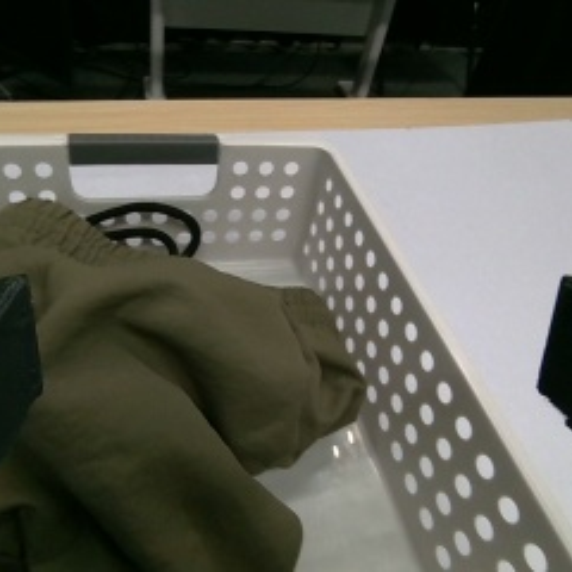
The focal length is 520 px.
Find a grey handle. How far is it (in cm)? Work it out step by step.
Pixel: (96, 148)
Endpoints: (70, 148), (218, 148)
Span in the image = 218 - 70 = 148 px
True span ≈ 7.5 cm
Depth = focal length × true span / span in the image = 520 × 7.5 / 148 = 26.4 cm
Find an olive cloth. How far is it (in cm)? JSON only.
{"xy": [203, 377], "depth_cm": 16.2}
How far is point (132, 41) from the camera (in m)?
1.96
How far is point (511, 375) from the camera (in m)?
0.30
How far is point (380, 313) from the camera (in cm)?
24.0
